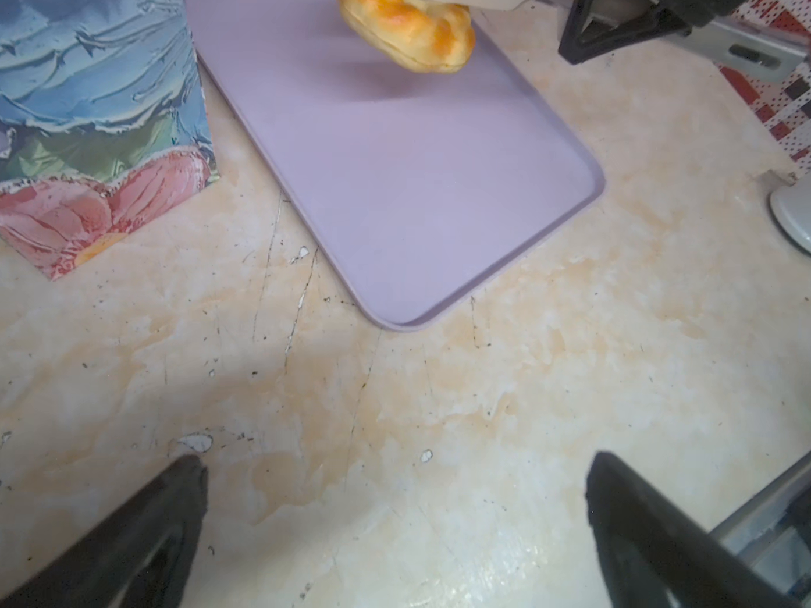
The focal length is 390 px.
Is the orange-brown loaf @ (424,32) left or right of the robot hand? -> Right, as far as I can tell.
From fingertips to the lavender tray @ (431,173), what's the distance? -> 253 millimeters from the fingertips.
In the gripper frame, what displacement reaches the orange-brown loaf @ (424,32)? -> It's 22 millimeters to the right, 94 millimeters up and 226 millimeters forward in the gripper's frame.
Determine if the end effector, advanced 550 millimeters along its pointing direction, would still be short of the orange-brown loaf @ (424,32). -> No.
